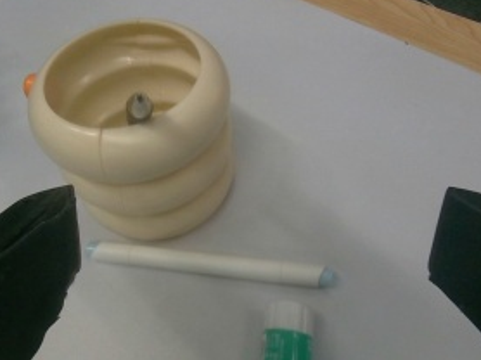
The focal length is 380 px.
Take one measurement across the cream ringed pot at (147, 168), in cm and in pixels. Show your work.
Actual size ~ 12.4 cm
Edges: (81, 37), (214, 212)
Size in pixels = sqrt((214 - 81)**2 + (212 - 37)**2) = 220 px
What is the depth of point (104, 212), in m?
0.22
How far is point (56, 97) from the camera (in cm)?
19.7
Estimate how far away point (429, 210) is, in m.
0.24
